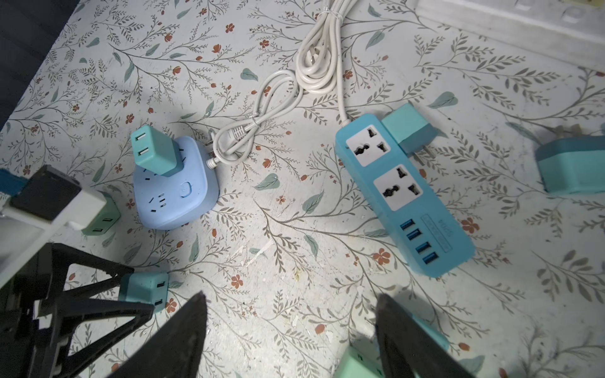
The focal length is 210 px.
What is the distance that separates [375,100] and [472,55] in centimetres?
12.1

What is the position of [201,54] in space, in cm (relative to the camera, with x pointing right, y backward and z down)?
(-14.5, -34.5, -19.8)

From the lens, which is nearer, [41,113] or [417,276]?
[417,276]

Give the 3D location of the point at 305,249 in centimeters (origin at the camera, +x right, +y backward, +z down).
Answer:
(1.5, -23.9, 6.9)

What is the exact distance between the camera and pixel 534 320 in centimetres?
18.5

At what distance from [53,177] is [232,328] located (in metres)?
0.207

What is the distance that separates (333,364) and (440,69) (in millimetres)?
331

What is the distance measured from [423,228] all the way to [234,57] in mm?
332

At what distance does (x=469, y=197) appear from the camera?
0.218m

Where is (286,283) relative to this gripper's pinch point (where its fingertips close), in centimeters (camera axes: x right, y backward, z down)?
(-0.5, -14.0, 5.3)

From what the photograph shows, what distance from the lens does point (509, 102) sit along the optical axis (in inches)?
9.11

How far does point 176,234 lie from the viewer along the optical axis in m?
0.277

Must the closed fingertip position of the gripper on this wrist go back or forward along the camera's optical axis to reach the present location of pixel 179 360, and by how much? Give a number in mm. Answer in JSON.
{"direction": "back", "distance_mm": 25}

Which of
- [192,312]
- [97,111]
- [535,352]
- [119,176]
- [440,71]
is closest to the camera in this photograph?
[192,312]

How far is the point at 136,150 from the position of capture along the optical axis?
0.226 metres

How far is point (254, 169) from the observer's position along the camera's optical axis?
0.277 metres

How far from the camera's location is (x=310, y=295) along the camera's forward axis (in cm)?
22.6

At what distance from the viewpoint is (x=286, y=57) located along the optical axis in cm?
30.9

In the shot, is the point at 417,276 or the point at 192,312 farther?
the point at 417,276

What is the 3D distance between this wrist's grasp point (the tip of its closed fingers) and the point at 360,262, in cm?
15.2

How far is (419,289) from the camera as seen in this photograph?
0.207 meters

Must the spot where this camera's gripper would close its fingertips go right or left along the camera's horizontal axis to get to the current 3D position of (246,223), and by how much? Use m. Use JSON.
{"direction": "left", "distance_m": 0.054}

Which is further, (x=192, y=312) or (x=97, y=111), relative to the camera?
(x=97, y=111)

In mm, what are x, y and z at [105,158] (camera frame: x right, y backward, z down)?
(-293, -334, -37)

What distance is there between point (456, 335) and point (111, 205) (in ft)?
1.403

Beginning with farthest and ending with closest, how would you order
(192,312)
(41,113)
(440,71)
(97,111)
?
(41,113) > (97,111) > (440,71) > (192,312)

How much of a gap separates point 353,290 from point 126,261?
0.290 m
